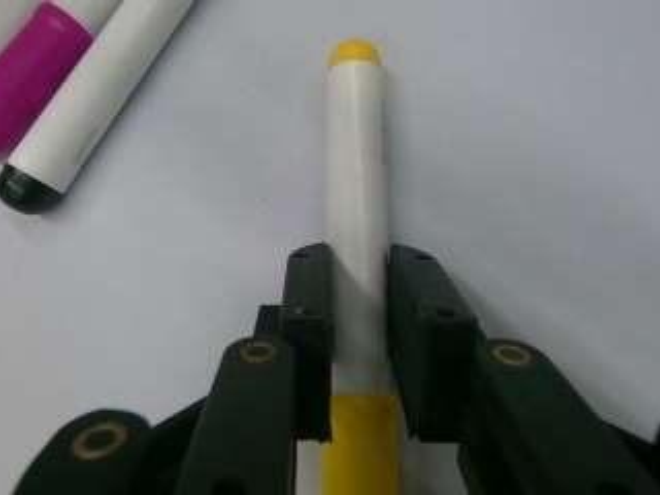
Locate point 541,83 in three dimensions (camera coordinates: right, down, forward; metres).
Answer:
(0.059, -0.046, 0.127)

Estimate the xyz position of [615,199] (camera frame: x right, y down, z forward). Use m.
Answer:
(0.073, -0.012, 0.118)

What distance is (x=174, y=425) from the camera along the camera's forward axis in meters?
0.062

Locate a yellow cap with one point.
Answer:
[359,444]

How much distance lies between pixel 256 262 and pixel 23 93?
3.18 inches

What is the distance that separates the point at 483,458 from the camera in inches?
2.62

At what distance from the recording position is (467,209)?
119 millimetres

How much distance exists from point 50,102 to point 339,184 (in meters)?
0.089

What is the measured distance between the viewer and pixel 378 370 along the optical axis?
0.086 m

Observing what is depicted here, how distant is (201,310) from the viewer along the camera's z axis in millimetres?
115

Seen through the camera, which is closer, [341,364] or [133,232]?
[341,364]

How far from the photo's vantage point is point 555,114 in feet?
0.407

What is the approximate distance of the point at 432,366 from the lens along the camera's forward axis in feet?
0.231

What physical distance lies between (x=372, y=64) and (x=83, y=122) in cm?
8.1

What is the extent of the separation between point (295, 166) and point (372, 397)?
0.217 ft

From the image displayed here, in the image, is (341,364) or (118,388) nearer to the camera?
(341,364)

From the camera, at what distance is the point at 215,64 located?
0.435ft
